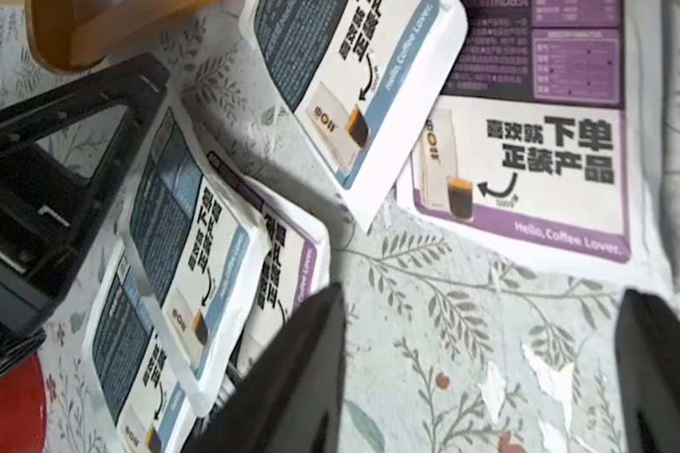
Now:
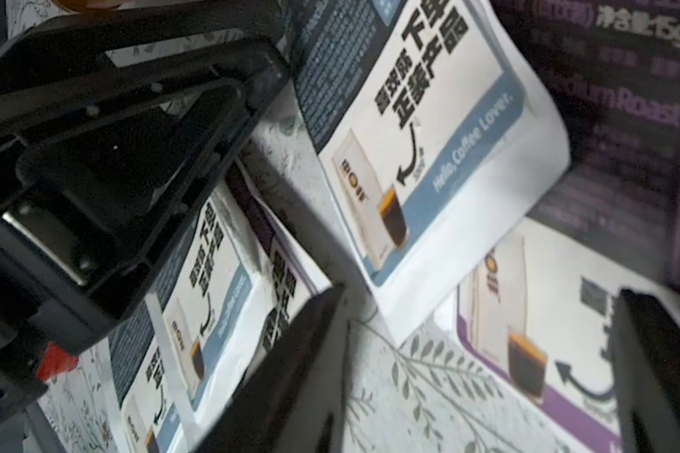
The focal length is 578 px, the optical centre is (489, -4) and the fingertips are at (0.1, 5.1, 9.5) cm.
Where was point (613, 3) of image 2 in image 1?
out of view
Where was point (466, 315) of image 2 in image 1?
[419, 185]
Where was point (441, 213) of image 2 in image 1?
[395, 112]
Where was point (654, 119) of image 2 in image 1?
[515, 5]
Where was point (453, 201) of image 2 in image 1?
[402, 100]
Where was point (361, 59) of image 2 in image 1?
[326, 28]
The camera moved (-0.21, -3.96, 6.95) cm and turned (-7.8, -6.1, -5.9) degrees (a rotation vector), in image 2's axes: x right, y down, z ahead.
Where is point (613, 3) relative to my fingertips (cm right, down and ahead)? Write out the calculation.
Same point in image 1: out of view, so can't triangulate
Depth by eye ≈ 10.8 cm
Right of the camera = (x - centre x) * depth / focal length = (613 - 489) * 10.8 / 578 = 2.3 cm
Down from the camera = (y - centre y) * depth / focal length = (3 - (-4)) * 10.8 / 578 = 0.1 cm
Offset = (right, down, depth) - fingertips = (2.3, 0.1, 10.8) - (0.1, 5.1, 9.5) = (2.2, -5.0, 1.3) cm
Between the fingers? no
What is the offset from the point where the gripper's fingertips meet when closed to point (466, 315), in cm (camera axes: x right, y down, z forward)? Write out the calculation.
Same point in image 1: (419, 185)
Lens distortion: small
Without the rotation = (419, 185) rotated by (7.8, 6.1, 5.9) degrees = (468, 95)
Parallax in y = 95 - 315 = -220 px
Pixels from centre = 95 - (-4) = 99 px
Depth = (focal length * move down - pixels from centre * move ahead) / parallax = (578 * (-3.96) - 99 * 6.95) / (-220) = (-2288.88 - 688.05) / (-220) = -2976.93 / (-220) = 13.5 cm
Right of the camera ≈ -0.5 cm
Down from the camera ≈ 6.9 cm
Offset = (right, down, depth) - fingertips = (-0.5, 6.9, 13.5) - (0.1, 5.1, 9.5) = (-0.6, 1.8, 4.0) cm
Between the fingers? no
